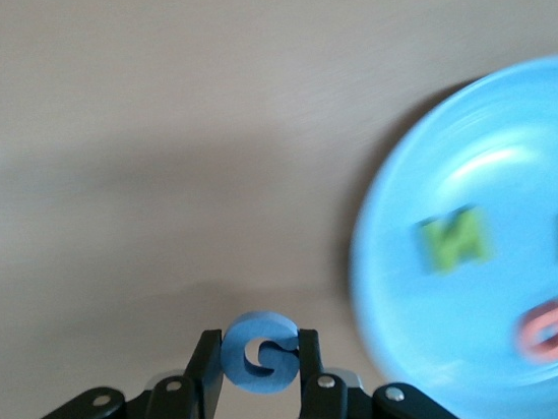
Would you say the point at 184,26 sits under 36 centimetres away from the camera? yes
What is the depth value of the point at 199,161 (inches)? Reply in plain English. The camera is separated from the point at 199,161 by 8.2 inches.
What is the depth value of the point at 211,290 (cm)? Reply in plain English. In this image, the depth of the point at 211,290 is roughly 21.9 centimetres.
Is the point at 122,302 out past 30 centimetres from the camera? no
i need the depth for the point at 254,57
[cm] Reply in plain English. Looking through the camera, the point at 254,57 is about 19.9 centimetres away.
